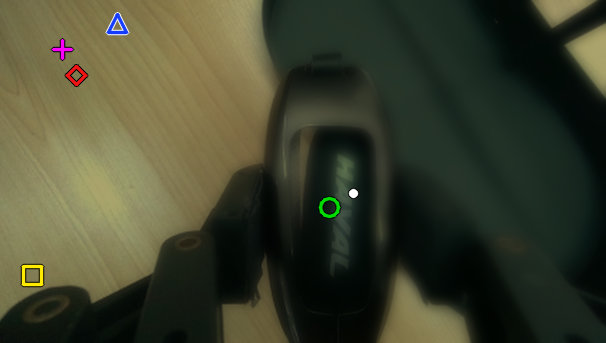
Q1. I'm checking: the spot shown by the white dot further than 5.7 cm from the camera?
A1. Yep.

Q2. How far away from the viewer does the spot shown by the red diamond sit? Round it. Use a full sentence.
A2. Relative to the camera, the spot shown by the red diamond sits at a depth of 23 cm.

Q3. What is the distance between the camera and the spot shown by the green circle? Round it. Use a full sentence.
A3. The distance between the lens and the spot shown by the green circle is 8 cm.

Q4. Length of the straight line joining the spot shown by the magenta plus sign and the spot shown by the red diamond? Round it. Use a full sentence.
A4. A straight line from the spot shown by the magenta plus sign to the spot shown by the red diamond would be 2 cm long.

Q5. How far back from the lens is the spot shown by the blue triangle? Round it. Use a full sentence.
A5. The spot shown by the blue triangle appears at a camera distance of 23 cm.

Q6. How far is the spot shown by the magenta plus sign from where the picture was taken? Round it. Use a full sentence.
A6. The camera is separated from the spot shown by the magenta plus sign by 23 cm.

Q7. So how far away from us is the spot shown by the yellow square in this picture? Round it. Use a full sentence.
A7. The spot shown by the yellow square appears at a camera distance of 22 cm.

